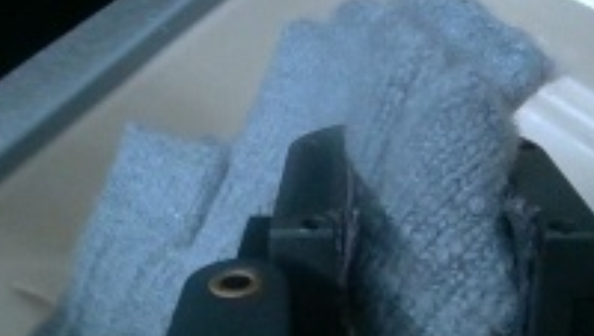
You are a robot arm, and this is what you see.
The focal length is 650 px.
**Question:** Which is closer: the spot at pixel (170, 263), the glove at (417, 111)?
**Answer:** glove at (417, 111)

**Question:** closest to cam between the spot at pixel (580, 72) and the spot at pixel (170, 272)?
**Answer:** spot at pixel (170, 272)

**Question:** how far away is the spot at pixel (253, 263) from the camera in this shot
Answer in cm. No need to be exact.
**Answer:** 7

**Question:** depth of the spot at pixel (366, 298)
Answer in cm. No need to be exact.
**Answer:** 9

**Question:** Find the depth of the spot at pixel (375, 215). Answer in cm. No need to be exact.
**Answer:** 9

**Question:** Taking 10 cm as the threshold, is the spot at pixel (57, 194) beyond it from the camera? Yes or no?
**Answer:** yes

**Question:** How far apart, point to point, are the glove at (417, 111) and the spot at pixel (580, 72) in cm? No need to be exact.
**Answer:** 21

